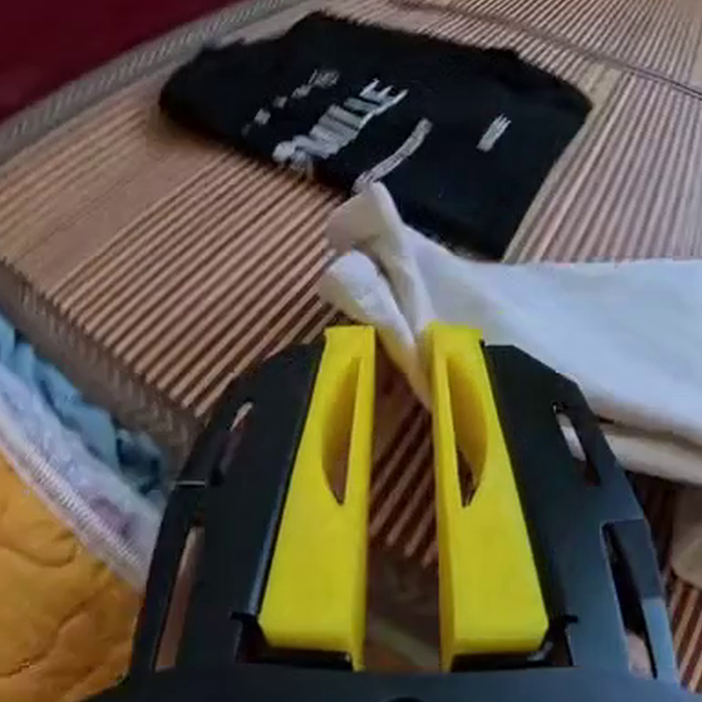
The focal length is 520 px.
What distance is the spot at [298, 245] from the camera at? Answer in a sentence.
The camera is separated from the spot at [298, 245] by 43.9 centimetres.

What depth would a depth sensor at the camera report for the spot at [70, 61]? Answer in a sentence.
From where the picture was taken, the spot at [70, 61] is about 46.5 centimetres away.

Measure how far the spot at [53, 276] and the spot at [70, 61] are from each other. Answer in a sentence.
As the crow flies, the spot at [53, 276] to the spot at [70, 61] is 25.1 centimetres.

